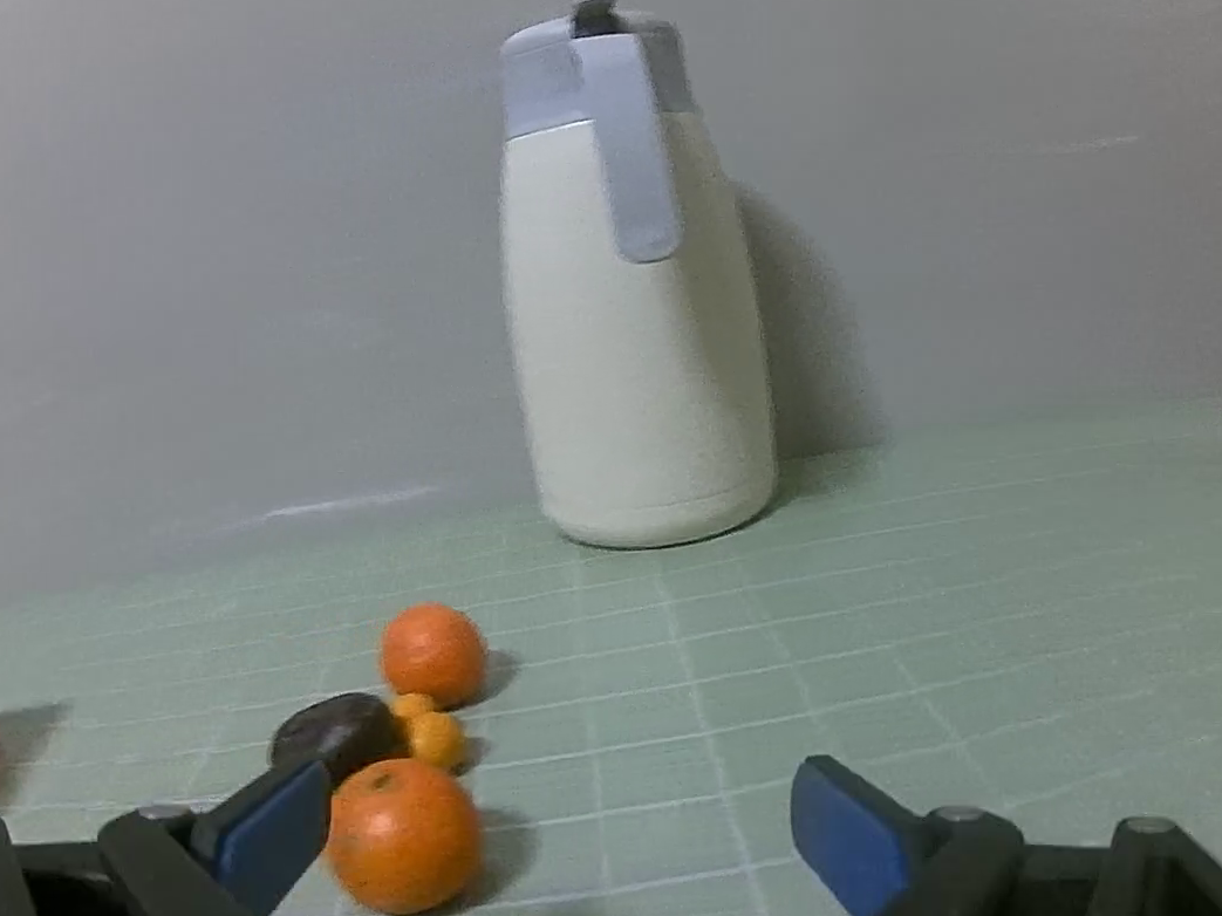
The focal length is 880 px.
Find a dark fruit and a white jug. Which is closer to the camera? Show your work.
Dark fruit: at (347, 731), depth ≈ 26.2 cm
White jug: at (640, 361), depth ≈ 40.4 cm
Comparison: 26.2 < 40.4
Answer: dark fruit
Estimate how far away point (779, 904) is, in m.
0.204
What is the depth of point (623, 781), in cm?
26.6
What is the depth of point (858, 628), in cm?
33.0
